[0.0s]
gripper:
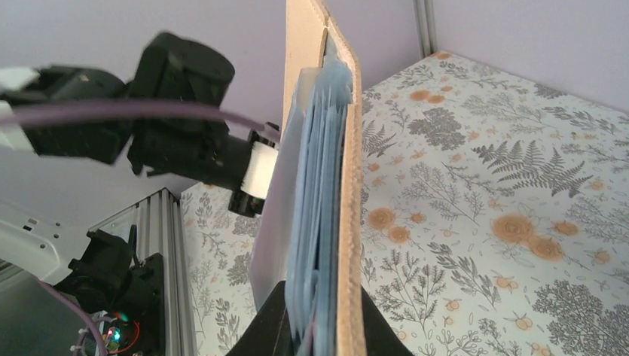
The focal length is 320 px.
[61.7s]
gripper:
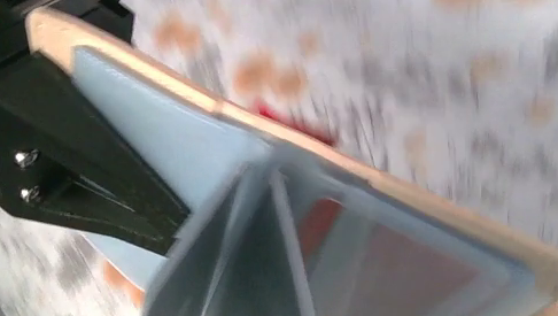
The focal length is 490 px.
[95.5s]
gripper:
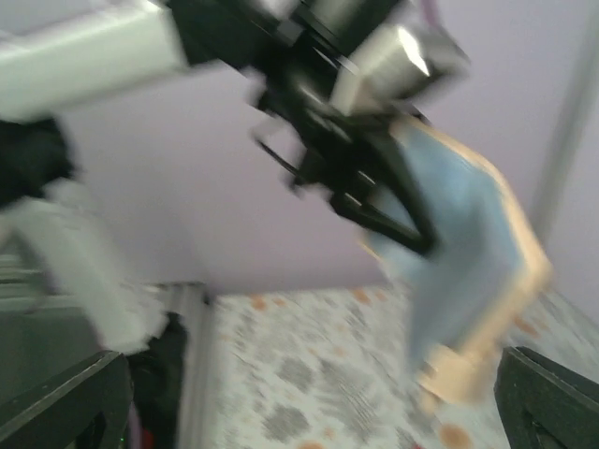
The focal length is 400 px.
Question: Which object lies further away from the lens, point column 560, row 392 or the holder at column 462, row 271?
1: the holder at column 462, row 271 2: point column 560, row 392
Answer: 1

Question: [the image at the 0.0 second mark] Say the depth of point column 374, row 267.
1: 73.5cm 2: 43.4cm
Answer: 2

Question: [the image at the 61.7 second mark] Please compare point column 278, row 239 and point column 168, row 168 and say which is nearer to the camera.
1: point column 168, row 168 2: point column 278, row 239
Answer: 2

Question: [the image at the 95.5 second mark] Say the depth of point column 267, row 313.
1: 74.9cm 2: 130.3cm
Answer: 1

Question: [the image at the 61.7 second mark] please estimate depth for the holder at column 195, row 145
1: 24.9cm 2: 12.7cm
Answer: 2

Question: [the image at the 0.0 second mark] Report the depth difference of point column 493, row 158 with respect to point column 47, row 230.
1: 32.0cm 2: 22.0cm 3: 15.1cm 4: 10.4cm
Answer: 4

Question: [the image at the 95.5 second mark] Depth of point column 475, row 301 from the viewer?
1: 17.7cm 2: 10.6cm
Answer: 1

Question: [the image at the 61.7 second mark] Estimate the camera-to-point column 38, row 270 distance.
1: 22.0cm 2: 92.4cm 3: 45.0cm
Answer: 3

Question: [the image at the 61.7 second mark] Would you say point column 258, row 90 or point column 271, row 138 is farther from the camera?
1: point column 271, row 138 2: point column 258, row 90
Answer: 2

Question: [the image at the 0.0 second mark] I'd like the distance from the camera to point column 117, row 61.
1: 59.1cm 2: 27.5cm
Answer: 1

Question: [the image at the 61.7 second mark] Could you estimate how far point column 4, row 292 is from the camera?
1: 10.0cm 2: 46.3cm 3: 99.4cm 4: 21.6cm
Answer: 2

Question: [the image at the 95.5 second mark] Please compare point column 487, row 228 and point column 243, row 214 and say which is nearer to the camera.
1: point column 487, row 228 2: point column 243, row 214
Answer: 1

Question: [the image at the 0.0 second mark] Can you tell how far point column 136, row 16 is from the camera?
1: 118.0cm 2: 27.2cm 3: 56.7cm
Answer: 3

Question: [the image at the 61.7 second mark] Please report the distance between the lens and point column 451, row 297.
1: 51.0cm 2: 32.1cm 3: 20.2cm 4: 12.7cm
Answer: 4

